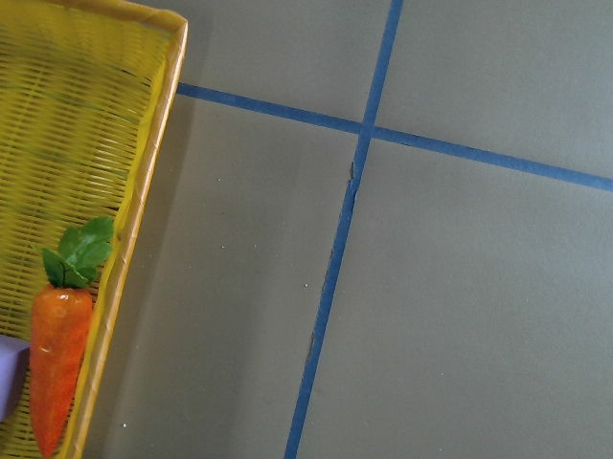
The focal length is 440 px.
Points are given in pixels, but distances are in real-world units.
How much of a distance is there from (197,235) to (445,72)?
0.253 meters

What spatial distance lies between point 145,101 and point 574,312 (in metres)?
0.402

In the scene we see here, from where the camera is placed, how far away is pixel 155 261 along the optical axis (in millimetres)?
375

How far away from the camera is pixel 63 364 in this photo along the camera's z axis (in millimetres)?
339

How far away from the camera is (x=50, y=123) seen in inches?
14.57

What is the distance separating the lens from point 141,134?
0.353 metres

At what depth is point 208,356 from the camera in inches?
14.75

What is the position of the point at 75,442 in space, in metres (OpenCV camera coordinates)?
(-0.164, 0.152, 0.312)

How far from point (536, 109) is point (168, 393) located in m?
0.395

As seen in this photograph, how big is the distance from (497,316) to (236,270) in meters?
0.225

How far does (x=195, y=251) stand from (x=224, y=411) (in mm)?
138

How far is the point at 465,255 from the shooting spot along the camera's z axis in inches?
14.76

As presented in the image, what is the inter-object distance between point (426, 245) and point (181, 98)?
0.797 ft

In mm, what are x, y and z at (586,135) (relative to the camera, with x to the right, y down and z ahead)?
(237, -79, 376)

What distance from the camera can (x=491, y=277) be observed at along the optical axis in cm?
37.5

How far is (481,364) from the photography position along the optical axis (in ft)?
1.225

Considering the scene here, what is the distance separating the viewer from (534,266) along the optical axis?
1.229 ft

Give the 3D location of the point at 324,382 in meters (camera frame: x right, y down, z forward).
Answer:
(0.014, 0.130, 0.374)
